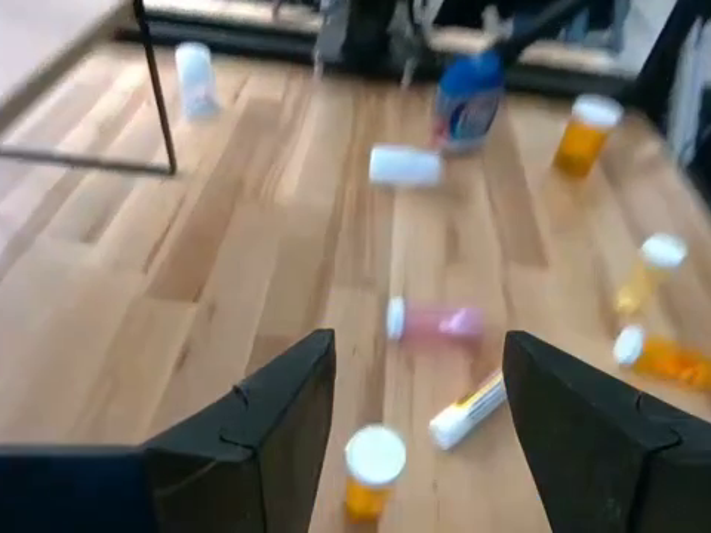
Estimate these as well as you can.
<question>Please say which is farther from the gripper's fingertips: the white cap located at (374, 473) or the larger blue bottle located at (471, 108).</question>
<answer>The larger blue bottle</answer>
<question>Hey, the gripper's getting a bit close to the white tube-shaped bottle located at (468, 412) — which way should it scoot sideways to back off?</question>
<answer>Left</answer>
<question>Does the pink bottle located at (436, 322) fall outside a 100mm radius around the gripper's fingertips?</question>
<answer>Yes</answer>
